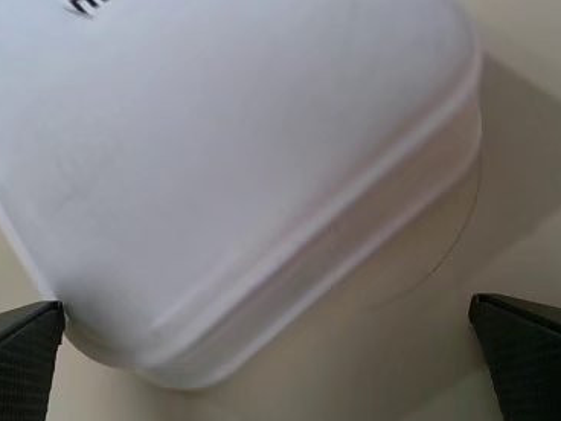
The photo places the spot at [66, 226] at a depth of 10 cm.
The photo places the spot at [467, 215] at a depth of 11 cm.
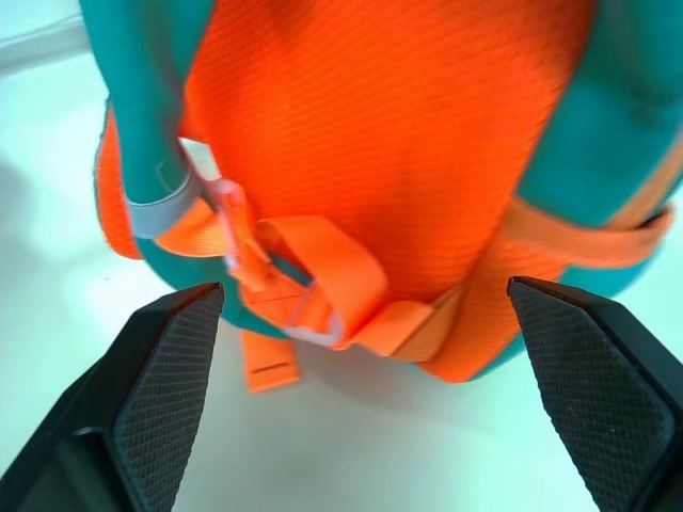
The photo places the spot at [382, 102] at a depth of 11 cm.
The photo places the spot at [294, 97] at a depth of 12 cm.
